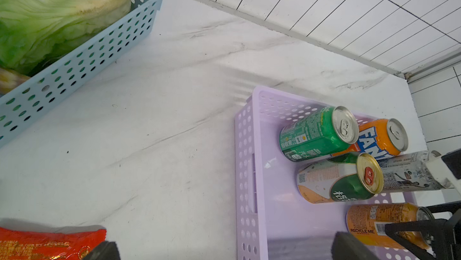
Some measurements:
How much more must the gripper move forward for its fingers to be level with the slim silver can seen at (403,174), in inches? Answer in JSON.
Answer:
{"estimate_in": 8.1}
teleop check: sideways distance from claw to the slim silver can seen at (403,174), in inches? Answer in JSON. Use signs: + is left.
Answer:
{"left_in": -11.8}
